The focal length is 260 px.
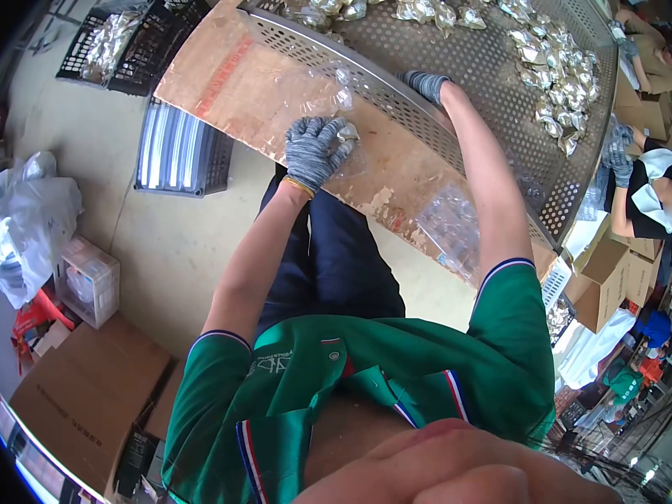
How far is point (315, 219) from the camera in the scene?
1.764 feet

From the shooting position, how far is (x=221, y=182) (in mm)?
897

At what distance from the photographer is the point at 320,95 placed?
16.94 inches

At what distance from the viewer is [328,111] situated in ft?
1.35

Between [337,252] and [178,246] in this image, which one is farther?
[178,246]

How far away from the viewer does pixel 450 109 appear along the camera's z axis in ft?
1.05

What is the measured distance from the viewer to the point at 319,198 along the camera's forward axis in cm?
52.7

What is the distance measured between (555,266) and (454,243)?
1077 millimetres

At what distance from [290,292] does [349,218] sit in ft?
0.61

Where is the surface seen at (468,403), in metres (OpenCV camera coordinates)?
(0.108, 0.126, 0.167)

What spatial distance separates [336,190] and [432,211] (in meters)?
0.21

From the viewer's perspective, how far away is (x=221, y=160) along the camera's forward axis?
0.85 m

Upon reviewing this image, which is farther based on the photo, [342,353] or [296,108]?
[296,108]

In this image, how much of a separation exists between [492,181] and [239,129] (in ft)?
1.47

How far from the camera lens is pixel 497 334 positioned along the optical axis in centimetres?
20.7

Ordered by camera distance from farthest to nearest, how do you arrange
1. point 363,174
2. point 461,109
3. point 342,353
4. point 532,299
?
point 363,174, point 461,109, point 342,353, point 532,299

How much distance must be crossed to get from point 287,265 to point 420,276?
81.7 centimetres

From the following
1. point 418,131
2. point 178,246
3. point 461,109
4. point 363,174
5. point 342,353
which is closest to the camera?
point 342,353

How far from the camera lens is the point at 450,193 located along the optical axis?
50.6cm

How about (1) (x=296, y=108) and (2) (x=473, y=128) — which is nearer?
(2) (x=473, y=128)

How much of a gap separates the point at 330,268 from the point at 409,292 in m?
0.79

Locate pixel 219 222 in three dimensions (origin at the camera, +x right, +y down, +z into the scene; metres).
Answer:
(-0.483, -0.124, 0.992)

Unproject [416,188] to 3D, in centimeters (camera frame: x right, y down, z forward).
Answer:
(16.5, -13.2, 50.8)
